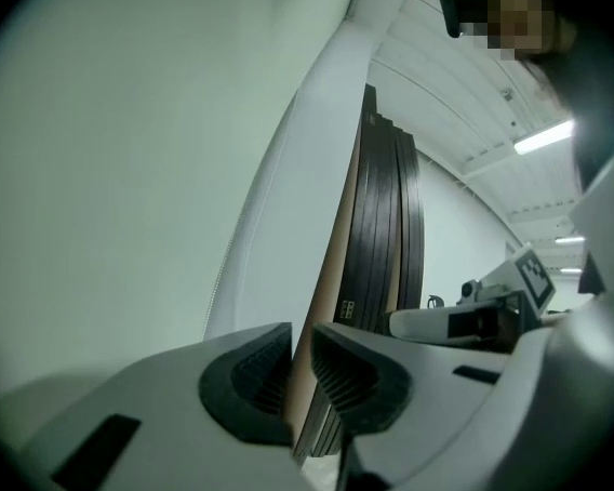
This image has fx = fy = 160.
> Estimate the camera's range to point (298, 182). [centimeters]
The depth is 32.7 cm.
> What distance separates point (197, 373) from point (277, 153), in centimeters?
Best guess: 36.2 cm.
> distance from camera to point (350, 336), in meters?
Close to 0.077 m.
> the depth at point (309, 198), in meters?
0.335 m.
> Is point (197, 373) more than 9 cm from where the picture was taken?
no
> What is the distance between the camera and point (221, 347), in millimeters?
It's about 66 mm away.
